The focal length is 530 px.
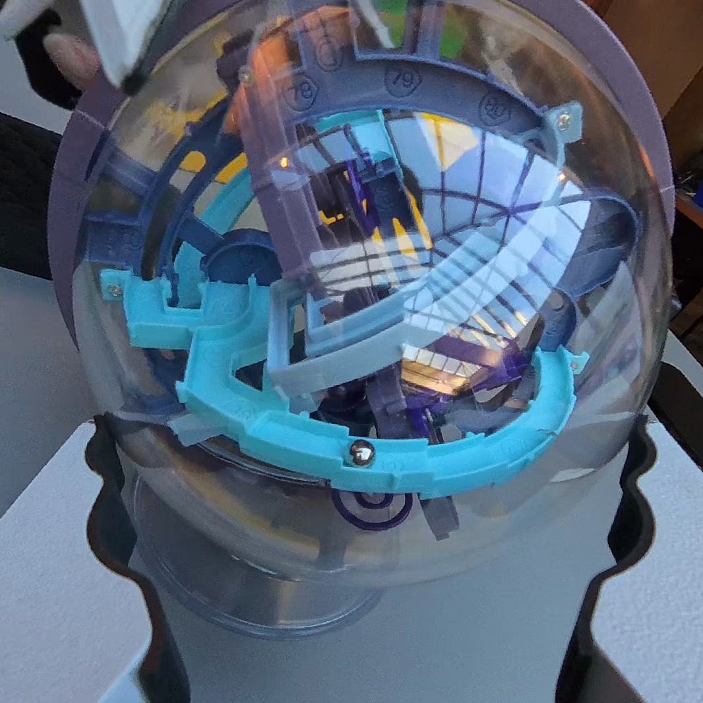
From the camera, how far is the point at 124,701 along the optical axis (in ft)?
0.20

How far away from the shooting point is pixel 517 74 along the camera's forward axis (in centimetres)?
10.8

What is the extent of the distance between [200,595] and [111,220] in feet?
0.41

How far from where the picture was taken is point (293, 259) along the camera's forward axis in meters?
0.10

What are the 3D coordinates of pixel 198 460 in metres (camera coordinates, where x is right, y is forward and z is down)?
(-0.031, 0.109, 0.024)

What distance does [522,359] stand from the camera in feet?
0.33

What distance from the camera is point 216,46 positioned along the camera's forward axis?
110 mm

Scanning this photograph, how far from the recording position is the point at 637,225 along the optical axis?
10.9 cm

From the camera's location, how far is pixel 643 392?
110 millimetres

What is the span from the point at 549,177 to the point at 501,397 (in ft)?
0.14

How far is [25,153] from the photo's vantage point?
1.050ft

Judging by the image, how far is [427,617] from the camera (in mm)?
200

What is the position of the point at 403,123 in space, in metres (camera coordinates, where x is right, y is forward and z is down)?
(0.010, 0.106, -0.040)

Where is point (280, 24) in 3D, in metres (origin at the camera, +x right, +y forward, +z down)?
(-0.012, 0.109, -0.057)
